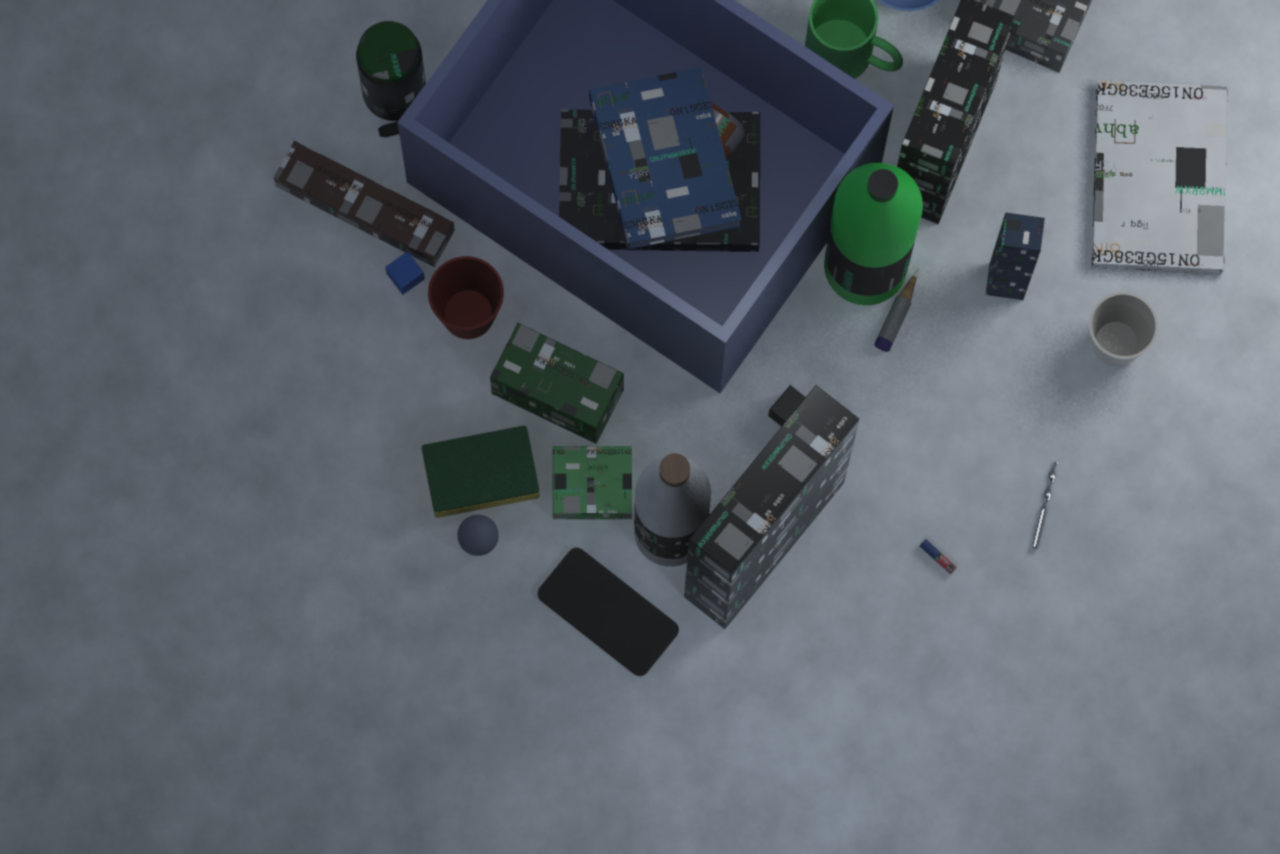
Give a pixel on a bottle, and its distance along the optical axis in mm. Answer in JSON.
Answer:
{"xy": [670, 508], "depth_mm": 4585}

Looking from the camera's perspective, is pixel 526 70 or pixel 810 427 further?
pixel 526 70

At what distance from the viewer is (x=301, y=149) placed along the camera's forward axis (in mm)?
4856

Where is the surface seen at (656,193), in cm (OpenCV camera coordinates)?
(1.7, -23.8, 474.5)

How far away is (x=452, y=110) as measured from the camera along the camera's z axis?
481.1 centimetres

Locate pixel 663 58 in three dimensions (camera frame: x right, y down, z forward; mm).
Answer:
(25, -390, 4916)

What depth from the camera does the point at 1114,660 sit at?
15.675 ft

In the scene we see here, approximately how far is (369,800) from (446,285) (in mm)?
539

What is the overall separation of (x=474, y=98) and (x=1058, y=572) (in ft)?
2.577

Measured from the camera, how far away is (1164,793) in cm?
474.7

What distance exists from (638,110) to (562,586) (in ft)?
1.626

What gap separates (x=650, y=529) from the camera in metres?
4.646

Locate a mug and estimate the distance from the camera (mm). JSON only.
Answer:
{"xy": [848, 36], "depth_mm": 4921}

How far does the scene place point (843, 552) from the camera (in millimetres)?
4801

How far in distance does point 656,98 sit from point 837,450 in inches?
18.20

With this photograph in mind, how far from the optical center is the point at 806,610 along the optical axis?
15.706 feet

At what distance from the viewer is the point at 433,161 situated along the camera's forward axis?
4.724 m
